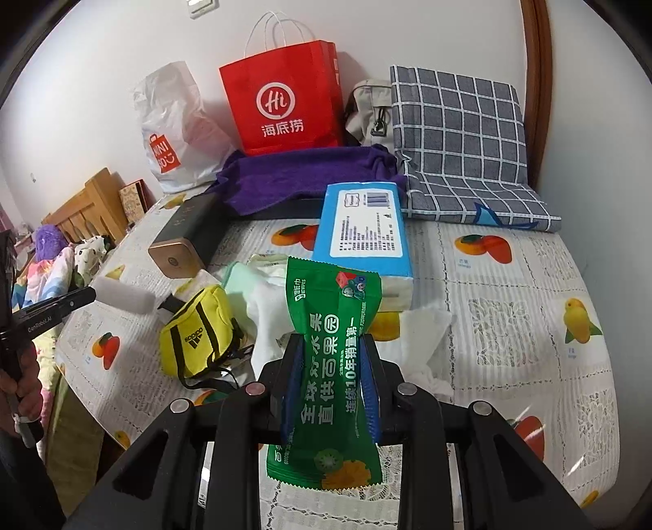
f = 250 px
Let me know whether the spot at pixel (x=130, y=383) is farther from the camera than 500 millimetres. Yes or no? No
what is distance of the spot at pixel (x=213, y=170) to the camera About 504 millimetres
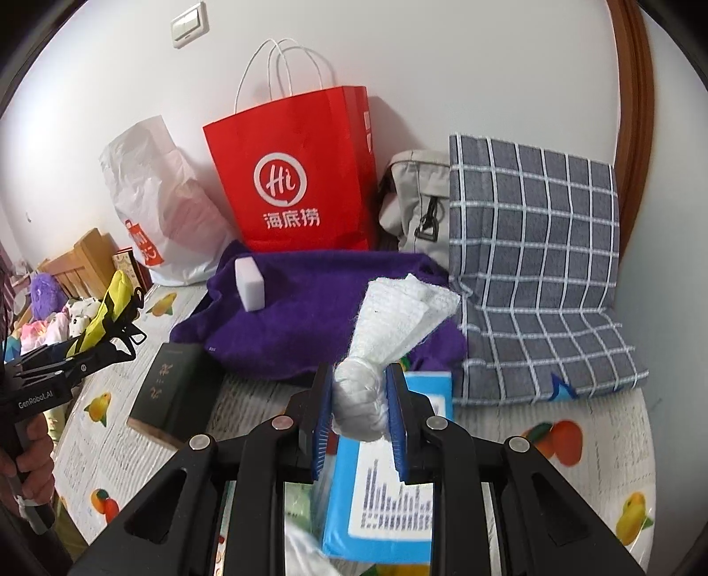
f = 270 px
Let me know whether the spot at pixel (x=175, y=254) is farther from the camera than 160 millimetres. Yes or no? Yes
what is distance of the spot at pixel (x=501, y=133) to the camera About 343 millimetres
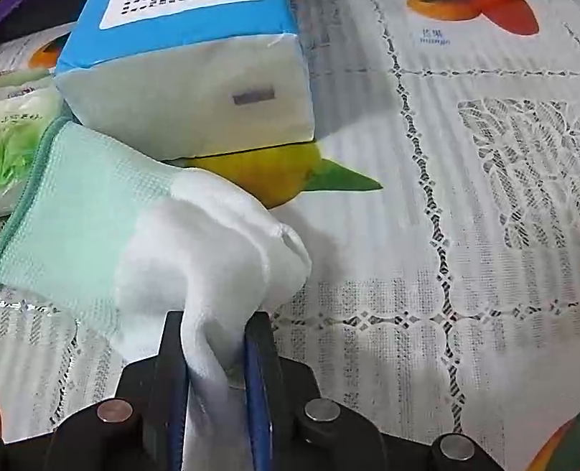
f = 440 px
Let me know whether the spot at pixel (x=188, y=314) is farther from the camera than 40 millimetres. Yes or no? Yes
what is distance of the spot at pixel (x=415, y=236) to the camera About 148 millimetres
